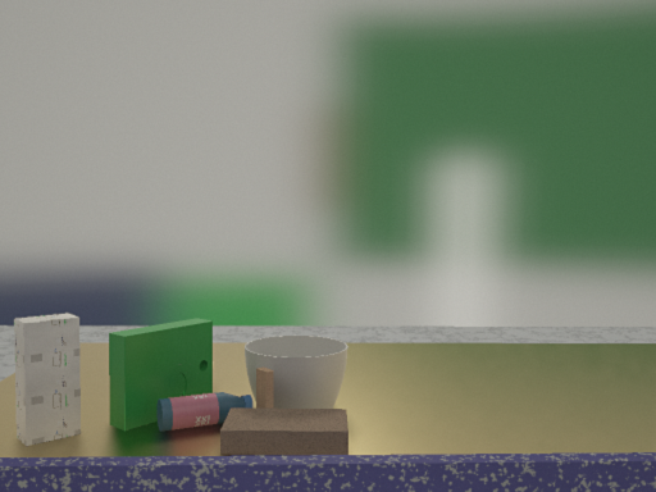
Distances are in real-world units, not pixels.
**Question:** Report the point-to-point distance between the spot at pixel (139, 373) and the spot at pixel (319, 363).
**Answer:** approximately 11.0 inches

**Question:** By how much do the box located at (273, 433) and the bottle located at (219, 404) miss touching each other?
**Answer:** approximately 0.6 inches

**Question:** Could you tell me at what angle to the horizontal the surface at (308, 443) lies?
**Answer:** approximately 90 degrees

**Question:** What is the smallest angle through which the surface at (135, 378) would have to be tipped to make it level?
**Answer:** approximately 90 degrees

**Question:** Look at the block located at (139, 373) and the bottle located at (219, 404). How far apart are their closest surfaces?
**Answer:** approximately 0.7 inches

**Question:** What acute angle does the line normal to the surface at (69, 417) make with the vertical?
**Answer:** approximately 90 degrees

